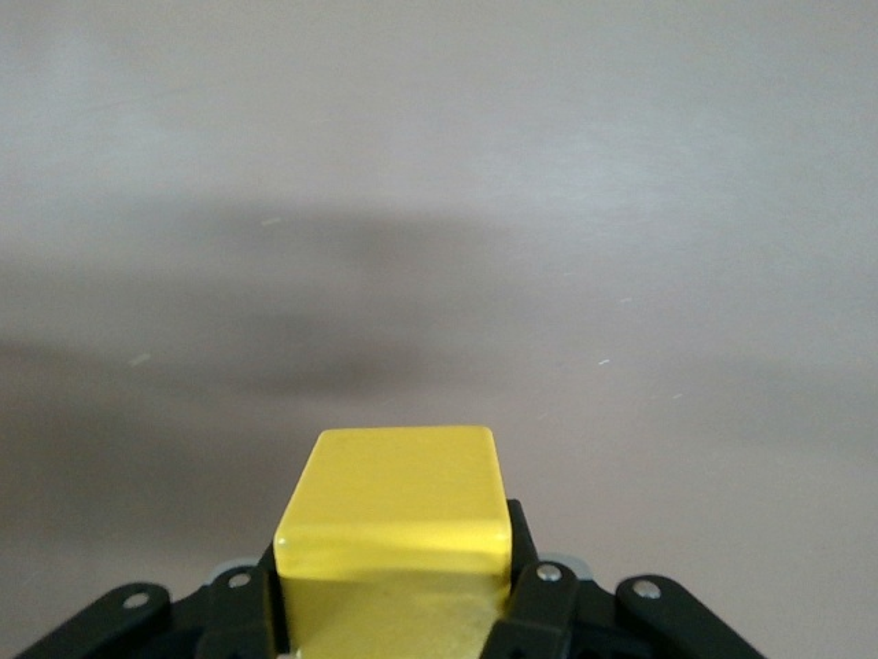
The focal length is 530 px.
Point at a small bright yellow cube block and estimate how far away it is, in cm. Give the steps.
Pixel: (394, 534)
Opposite edges: (275, 542), (511, 542)
Apparent size = 511 - 275 = 236 px
Actual size ≈ 5.3 cm
Distance from the camera = focal length · actual size / apparent size = 530 · 5.3 / 236 = 11.9 cm
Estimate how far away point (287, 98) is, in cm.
35.2
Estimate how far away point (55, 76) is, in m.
0.36
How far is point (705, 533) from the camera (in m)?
0.40
